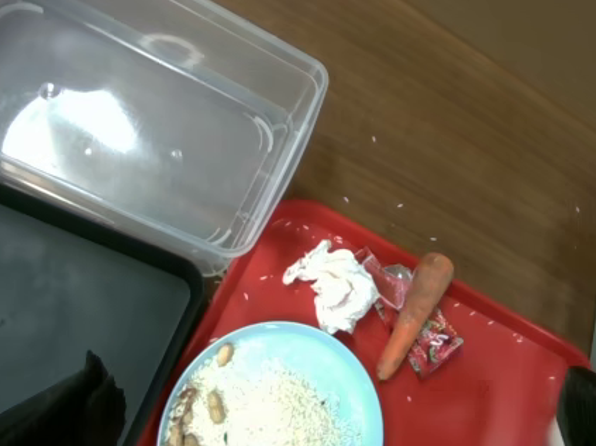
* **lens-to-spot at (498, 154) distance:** 0.54m.
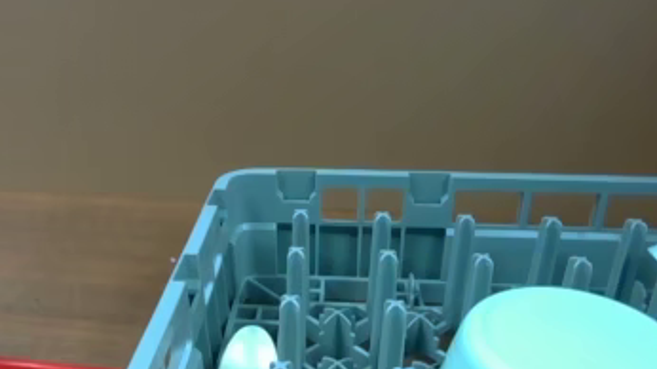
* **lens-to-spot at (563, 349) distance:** 0.27m.
